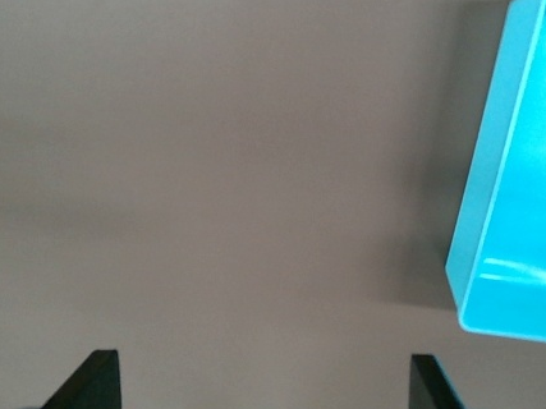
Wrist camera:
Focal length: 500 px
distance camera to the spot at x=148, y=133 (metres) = 0.469
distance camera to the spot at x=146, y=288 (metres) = 0.525
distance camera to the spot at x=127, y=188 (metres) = 0.490
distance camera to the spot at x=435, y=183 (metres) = 0.459
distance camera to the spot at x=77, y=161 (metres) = 0.486
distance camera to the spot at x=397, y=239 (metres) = 0.481
